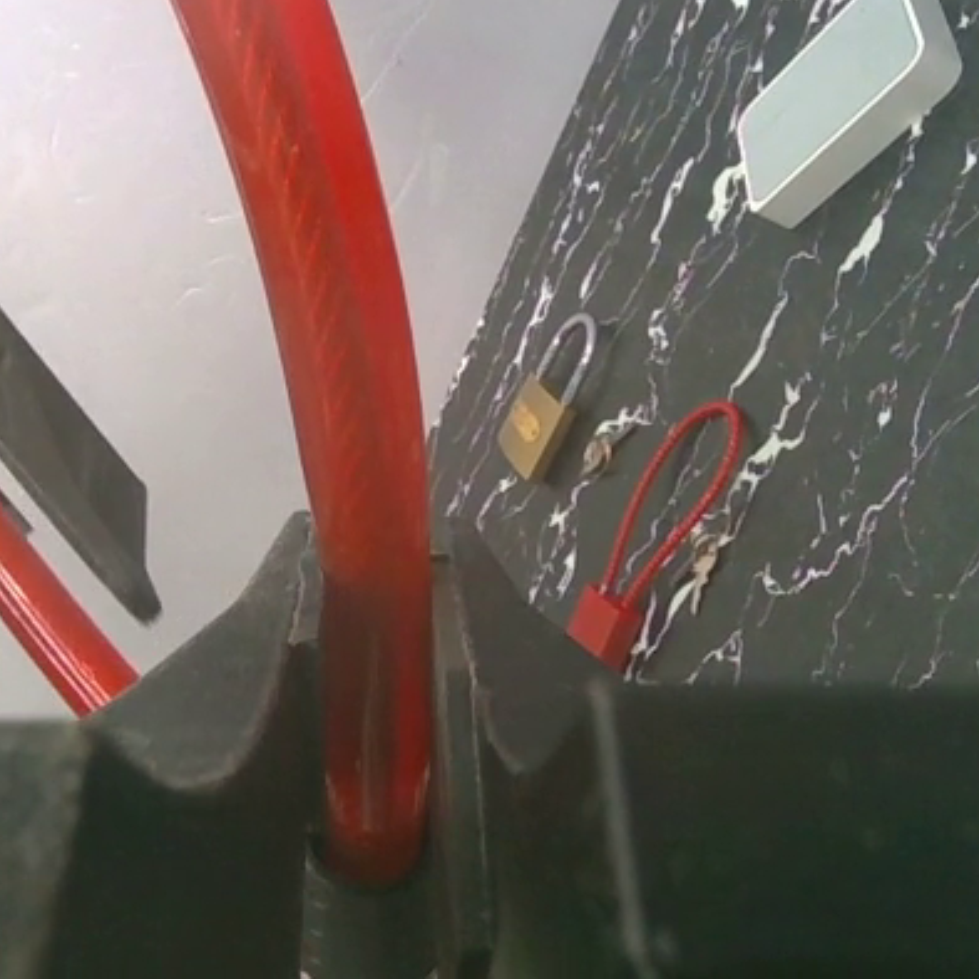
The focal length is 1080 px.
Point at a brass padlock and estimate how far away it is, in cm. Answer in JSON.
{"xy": [545, 408], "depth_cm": 64.2}
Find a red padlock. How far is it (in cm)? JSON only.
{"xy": [644, 535], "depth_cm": 53.0}
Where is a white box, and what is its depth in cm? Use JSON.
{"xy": [843, 100], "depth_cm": 46.3}
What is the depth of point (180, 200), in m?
0.815
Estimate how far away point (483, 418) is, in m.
0.758
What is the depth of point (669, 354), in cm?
56.4
